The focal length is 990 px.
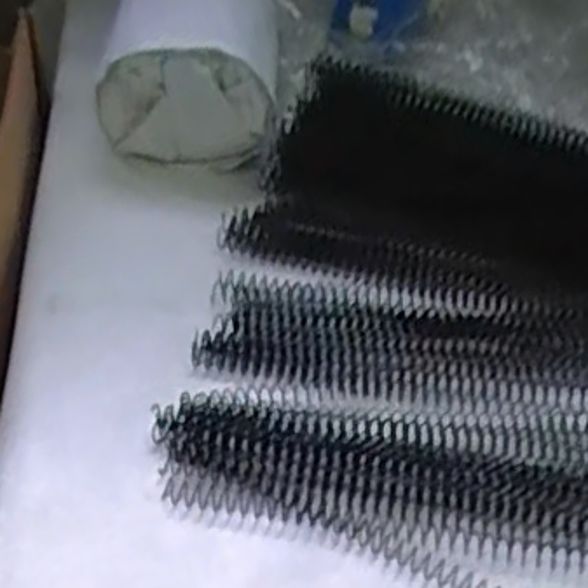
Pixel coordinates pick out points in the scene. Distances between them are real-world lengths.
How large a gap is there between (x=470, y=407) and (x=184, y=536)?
16.3cm

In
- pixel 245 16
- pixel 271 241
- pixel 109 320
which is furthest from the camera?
pixel 245 16

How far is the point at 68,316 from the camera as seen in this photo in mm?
519

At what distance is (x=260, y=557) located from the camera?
42.6cm

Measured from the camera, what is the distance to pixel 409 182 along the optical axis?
2.046 ft

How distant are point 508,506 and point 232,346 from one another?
0.522ft

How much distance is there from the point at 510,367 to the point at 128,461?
0.687ft

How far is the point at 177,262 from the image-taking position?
57.0cm

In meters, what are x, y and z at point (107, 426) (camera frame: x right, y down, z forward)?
(-0.088, 0.062, 0.460)

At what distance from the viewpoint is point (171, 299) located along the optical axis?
1.776 ft

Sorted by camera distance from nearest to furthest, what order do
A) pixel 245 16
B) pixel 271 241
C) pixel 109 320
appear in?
1. pixel 109 320
2. pixel 271 241
3. pixel 245 16

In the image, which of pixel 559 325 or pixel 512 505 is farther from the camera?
pixel 559 325

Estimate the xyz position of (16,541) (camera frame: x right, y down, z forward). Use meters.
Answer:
(-0.119, 0.106, 0.412)

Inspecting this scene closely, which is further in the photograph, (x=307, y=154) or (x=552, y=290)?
(x=307, y=154)

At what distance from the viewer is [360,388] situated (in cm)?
50.6

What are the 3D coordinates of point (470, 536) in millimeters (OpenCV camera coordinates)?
(80, 109, 447)

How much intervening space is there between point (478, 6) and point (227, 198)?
0.22 m

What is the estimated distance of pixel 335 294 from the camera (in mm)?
555

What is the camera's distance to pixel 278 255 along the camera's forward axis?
58.3cm

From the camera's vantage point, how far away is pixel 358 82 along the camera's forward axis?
68.0 cm

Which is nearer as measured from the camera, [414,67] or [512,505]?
[512,505]

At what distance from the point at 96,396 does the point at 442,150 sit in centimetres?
28.8

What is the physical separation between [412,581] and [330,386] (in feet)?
0.38
